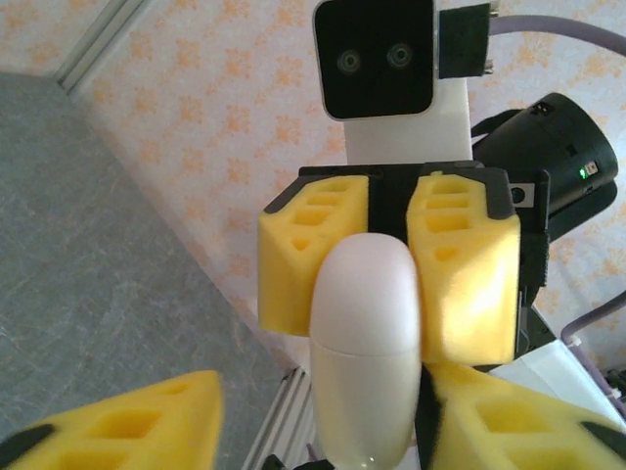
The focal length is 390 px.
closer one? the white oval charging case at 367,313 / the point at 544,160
The white oval charging case at 367,313.
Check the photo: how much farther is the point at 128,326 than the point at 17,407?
0.154 m.
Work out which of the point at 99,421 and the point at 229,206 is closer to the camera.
The point at 99,421.
